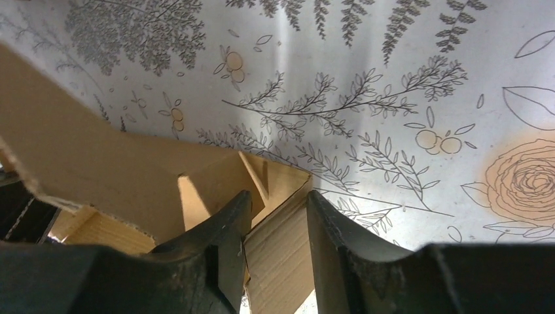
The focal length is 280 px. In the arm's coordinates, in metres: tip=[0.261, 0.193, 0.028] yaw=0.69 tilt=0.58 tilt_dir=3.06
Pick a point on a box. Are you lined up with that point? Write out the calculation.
Box: pixel (137, 186)
Where the gripper would land: (296, 174)
Error right in the picture: about -0.030 m
Error up in the picture: about 0.030 m (measured parallel to the ground, though from here the point appears below the landing spot)
Picture right, in the arm's axes = (cos(yaw), sin(yaw)) = (cos(0.69), sin(0.69)) = (0.771, 0.637)
Picture up, in the arm's axes = (-sin(yaw), cos(yaw)) = (-0.637, 0.771)
Move = error right * picture right + error up * picture up = -0.030 * (0.771, 0.637) + 0.030 * (-0.637, 0.771) = (-0.042, 0.004) m
New position = tip + move = (0.261, 0.193) + (-0.042, 0.004) = (0.219, 0.197) m
Length of the move = sqrt((-0.042)^2 + 0.004^2) = 0.042 m
Lined up (within 0.02 m)? 0.042 >= 0.02, so no
